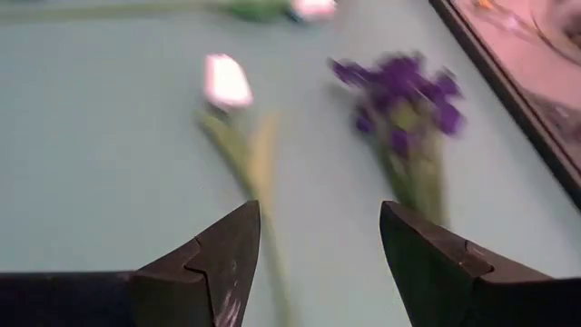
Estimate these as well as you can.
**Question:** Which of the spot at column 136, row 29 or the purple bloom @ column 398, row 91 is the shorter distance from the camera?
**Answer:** The purple bloom @ column 398, row 91.

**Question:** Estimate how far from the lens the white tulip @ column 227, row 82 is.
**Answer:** Around 9.4 in.

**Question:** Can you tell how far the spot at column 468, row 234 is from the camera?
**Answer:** Around 9.2 in.

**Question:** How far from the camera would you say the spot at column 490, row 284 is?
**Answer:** Around 2.2 in.

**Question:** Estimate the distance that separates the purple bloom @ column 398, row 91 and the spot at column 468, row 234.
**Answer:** Around 5.0 in.

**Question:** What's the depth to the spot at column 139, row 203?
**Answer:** Around 8.2 in.

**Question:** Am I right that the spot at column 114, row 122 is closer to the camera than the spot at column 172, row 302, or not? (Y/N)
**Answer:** N.

